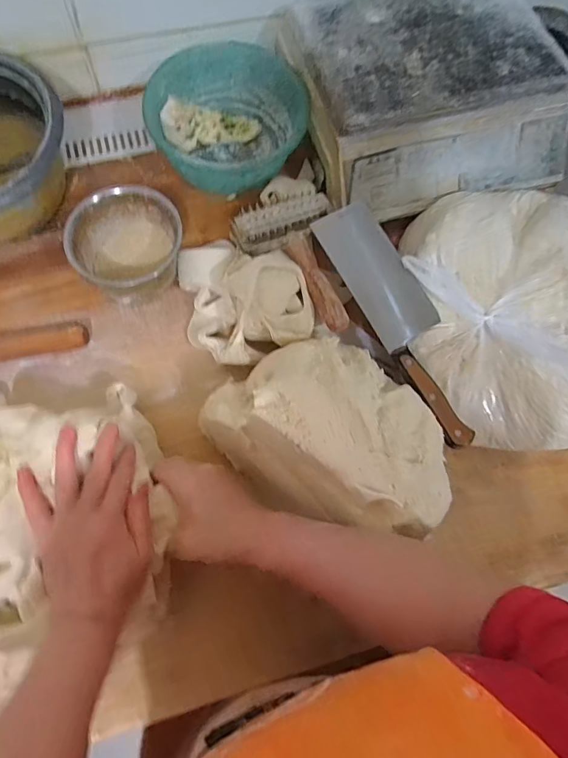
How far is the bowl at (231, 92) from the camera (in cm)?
60.3
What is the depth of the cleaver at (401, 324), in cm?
50.5
